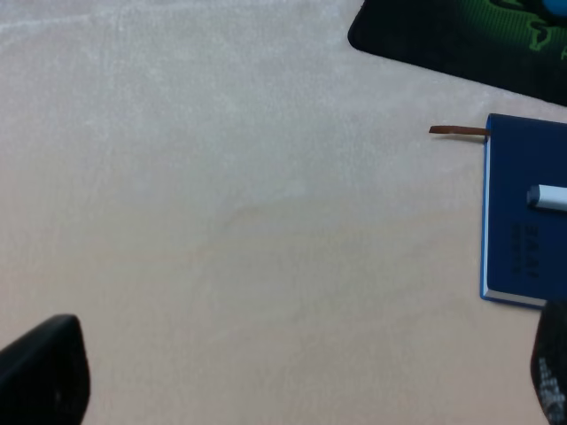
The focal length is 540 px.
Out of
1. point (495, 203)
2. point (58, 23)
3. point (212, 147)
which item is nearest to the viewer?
point (495, 203)

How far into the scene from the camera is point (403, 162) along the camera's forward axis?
1.367 feet

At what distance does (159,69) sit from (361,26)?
7.30 inches

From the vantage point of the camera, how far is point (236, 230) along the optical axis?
0.391m

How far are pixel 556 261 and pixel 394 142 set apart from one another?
0.472ft

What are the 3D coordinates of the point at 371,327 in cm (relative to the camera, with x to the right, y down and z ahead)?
(5.8, 7.7, 35.3)

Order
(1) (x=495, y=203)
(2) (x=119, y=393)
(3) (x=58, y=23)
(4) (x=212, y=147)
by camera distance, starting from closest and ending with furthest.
1. (2) (x=119, y=393)
2. (1) (x=495, y=203)
3. (4) (x=212, y=147)
4. (3) (x=58, y=23)

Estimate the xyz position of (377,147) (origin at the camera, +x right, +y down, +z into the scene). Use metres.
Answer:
(0.075, -0.049, 0.425)

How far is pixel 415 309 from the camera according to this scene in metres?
0.358

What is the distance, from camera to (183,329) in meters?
0.355

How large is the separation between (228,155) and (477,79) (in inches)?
8.66

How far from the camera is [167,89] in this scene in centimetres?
46.1

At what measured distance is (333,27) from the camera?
494 millimetres

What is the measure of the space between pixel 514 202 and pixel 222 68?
261mm

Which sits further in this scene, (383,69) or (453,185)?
(383,69)

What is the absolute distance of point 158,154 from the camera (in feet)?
1.401

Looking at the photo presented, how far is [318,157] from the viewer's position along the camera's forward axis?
0.422 meters

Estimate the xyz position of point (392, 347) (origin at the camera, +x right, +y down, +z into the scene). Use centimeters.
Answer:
(7.0, 8.8, 34.6)

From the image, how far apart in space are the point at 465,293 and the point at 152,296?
0.210 metres

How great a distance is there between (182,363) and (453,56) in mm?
337

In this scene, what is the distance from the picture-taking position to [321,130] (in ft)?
1.426

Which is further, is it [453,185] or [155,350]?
[453,185]
